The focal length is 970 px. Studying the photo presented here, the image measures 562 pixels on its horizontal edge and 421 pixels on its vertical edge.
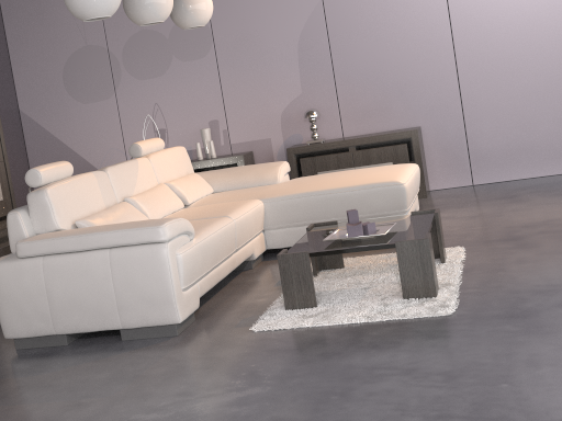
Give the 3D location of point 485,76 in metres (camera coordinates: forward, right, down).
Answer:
(8.11, 1.65, -1.10)

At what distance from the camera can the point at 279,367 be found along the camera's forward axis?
375 cm

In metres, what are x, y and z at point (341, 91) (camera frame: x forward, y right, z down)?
(8.37, 0.51, -1.02)

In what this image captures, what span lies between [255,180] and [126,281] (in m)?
2.44

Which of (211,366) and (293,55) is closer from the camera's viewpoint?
(211,366)

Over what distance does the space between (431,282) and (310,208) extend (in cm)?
172

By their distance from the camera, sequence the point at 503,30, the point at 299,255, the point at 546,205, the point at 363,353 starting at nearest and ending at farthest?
the point at 363,353, the point at 299,255, the point at 546,205, the point at 503,30

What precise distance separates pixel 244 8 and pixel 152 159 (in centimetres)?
261

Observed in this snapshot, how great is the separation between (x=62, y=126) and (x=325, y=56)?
100 inches

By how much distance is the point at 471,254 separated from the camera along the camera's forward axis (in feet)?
17.7

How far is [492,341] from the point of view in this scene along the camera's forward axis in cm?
371

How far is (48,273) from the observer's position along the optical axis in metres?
4.54

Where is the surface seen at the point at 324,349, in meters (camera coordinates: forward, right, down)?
(3.92, 0.17, 0.55)

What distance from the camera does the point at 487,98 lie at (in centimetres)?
814

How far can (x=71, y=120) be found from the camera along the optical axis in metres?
8.91

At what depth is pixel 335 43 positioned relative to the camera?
8312 mm

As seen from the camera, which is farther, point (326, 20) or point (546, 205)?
point (326, 20)

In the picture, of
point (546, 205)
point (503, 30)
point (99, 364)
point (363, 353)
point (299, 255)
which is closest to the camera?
point (363, 353)

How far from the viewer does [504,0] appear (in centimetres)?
799

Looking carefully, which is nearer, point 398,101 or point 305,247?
point 305,247

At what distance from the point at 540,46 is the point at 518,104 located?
0.49m

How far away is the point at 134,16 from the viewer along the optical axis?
5.69 meters

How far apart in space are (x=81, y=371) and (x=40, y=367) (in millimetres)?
273
